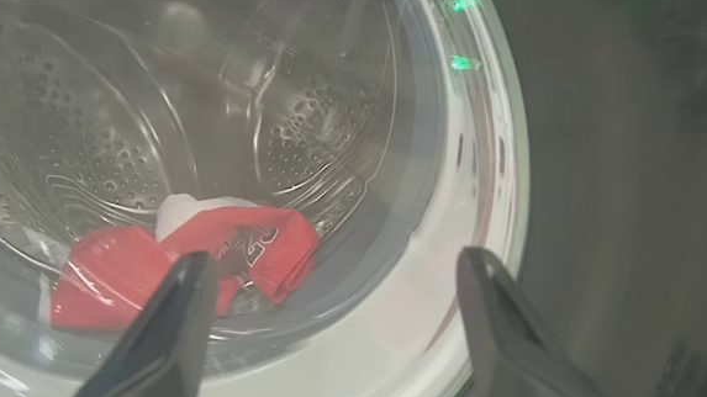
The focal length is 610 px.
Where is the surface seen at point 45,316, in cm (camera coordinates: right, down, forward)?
(-18.4, 7.1, 35.0)

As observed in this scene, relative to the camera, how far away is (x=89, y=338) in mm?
354

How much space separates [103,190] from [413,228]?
20.6 centimetres

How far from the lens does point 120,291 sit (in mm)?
377

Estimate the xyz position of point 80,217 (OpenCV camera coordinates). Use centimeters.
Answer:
(-17.9, 1.3, 39.0)

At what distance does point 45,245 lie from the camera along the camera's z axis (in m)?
0.380

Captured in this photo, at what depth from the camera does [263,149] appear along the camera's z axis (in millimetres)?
389

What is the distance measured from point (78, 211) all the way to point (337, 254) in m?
0.173

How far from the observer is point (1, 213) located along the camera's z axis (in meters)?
0.369

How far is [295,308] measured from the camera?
1.250ft

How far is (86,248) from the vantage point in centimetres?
38.6

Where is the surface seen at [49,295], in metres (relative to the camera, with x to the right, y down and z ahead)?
(-0.187, 0.060, 0.362)

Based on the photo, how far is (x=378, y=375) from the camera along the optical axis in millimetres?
379

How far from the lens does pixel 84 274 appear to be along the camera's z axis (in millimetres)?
378
